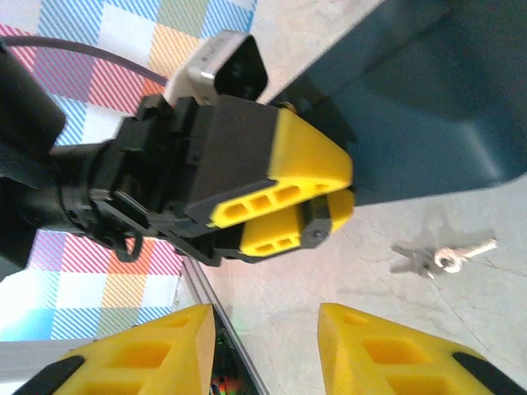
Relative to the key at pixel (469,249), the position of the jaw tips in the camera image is lower.
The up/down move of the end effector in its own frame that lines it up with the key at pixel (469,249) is 5 cm down.
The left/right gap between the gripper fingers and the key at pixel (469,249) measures 14 cm right.
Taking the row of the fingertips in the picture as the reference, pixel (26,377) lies below it.
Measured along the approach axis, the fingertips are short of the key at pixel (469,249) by 11 cm.
